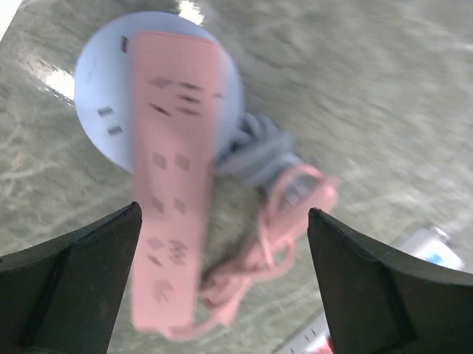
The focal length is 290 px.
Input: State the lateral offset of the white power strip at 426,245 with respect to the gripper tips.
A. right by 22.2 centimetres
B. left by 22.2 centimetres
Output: A
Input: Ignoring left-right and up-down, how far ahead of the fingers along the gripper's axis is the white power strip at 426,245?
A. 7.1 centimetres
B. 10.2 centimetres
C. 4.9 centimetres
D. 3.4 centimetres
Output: A
